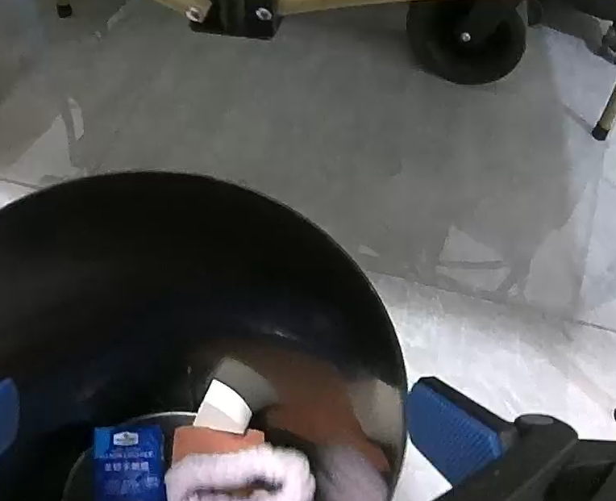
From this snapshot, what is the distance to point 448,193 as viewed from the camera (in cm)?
68.3

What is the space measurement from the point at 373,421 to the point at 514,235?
0.458 metres

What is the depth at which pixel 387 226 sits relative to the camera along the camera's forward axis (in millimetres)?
643

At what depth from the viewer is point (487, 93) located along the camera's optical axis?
2.651 ft

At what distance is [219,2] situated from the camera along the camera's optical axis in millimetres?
307

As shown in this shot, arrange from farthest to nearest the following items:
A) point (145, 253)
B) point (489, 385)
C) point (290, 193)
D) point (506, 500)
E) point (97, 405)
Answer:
1. point (290, 193)
2. point (489, 385)
3. point (97, 405)
4. point (145, 253)
5. point (506, 500)

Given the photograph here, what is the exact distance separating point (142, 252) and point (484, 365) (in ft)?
1.206

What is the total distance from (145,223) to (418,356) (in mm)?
333

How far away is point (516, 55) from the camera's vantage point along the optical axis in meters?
0.741

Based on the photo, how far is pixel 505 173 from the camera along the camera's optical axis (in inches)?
28.21

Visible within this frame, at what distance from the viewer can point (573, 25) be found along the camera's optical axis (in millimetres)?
974

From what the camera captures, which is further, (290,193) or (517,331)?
(290,193)

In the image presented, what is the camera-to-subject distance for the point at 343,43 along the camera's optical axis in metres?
0.841

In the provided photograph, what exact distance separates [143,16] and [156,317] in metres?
0.637

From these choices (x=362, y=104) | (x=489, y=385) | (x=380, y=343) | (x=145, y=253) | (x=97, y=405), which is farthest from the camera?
(x=362, y=104)

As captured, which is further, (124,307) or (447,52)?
(447,52)

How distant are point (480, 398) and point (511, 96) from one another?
472mm

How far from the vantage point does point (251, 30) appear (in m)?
0.313

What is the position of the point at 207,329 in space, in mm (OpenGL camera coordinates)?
(-65, -52, -386)

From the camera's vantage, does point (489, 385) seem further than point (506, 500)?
Yes

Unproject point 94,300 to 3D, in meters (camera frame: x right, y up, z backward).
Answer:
(-0.124, -0.030, -0.334)

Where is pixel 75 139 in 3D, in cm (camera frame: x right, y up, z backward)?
(-27.7, 13.5, -67.5)

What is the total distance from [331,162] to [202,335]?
35.1 centimetres
